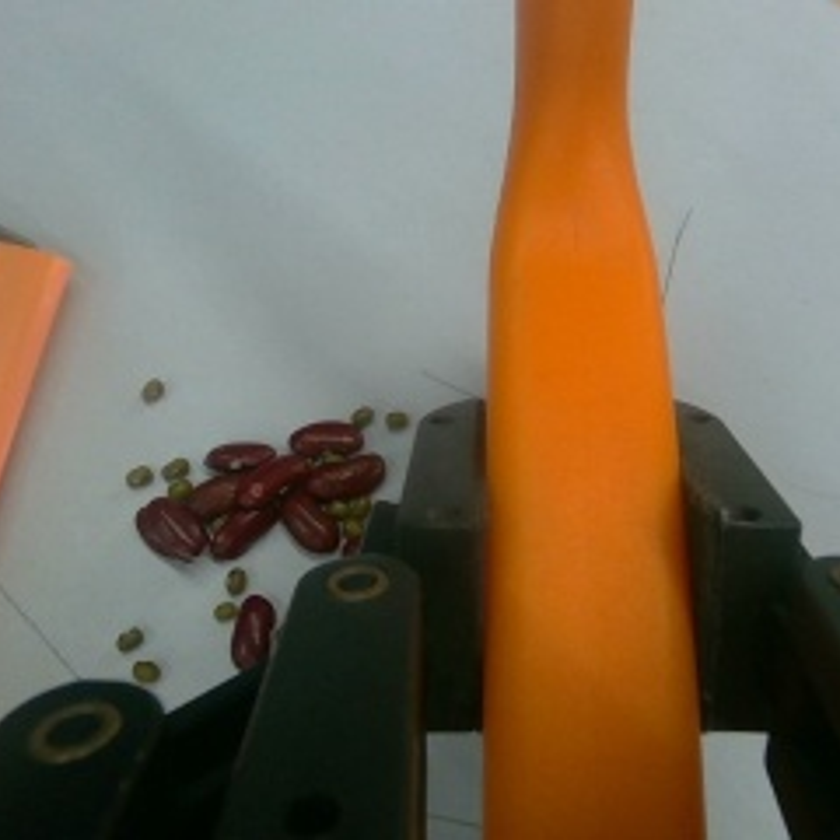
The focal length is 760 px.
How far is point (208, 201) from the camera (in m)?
0.201
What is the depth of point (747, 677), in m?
0.078
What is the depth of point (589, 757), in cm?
7.2
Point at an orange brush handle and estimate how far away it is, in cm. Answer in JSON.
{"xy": [593, 677], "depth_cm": 7.6}
